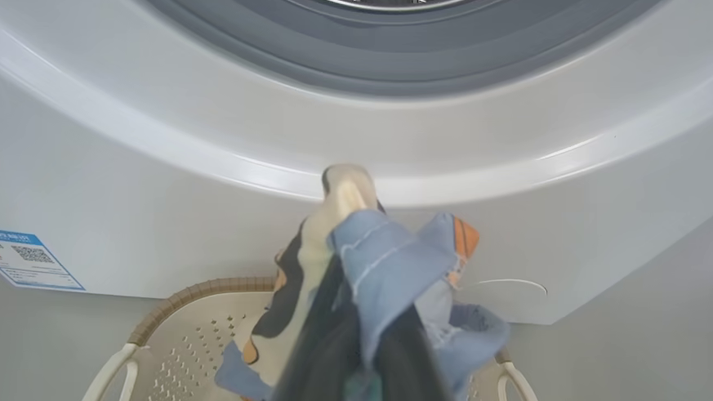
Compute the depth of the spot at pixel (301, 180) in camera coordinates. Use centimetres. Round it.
24 centimetres

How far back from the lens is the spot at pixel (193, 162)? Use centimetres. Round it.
22 centimetres

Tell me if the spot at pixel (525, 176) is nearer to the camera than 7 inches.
no

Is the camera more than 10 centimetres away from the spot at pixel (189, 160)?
yes

